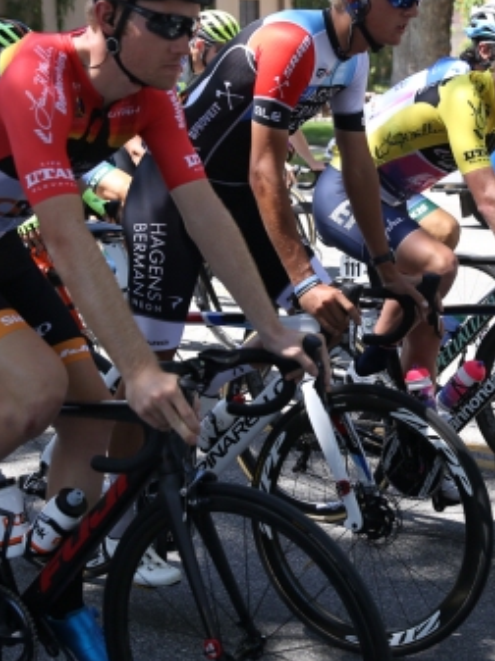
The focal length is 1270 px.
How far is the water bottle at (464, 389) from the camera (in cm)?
496.9
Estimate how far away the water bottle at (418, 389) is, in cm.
478.1
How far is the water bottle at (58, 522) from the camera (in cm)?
342.6
